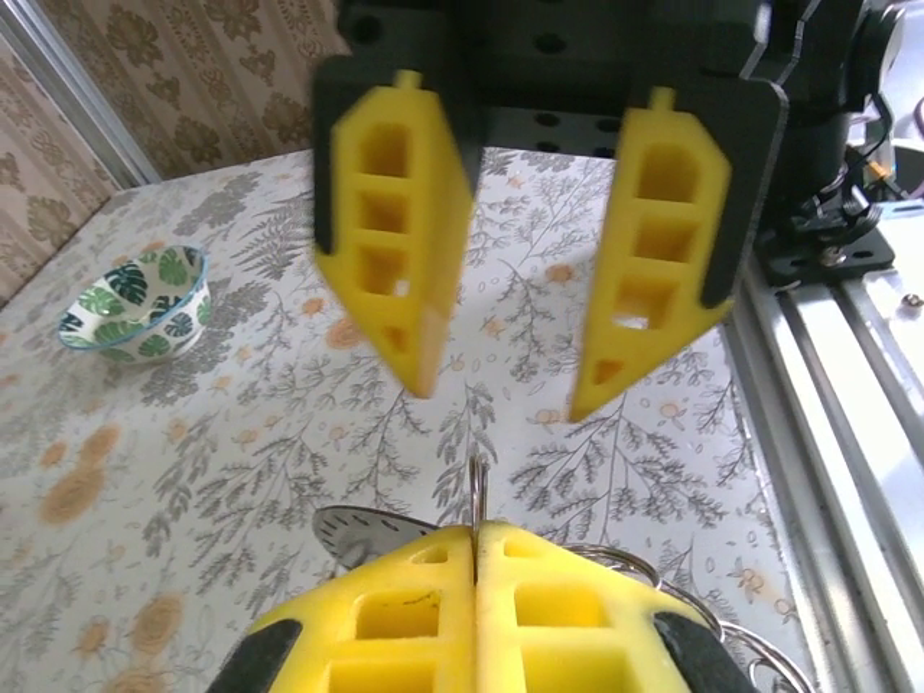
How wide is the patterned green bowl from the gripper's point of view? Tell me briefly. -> To fit around the patterned green bowl, the fingers should spread 12.1 cm.
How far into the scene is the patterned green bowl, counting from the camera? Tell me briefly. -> Along the camera's viewing axis, the patterned green bowl is 49.6 cm out.
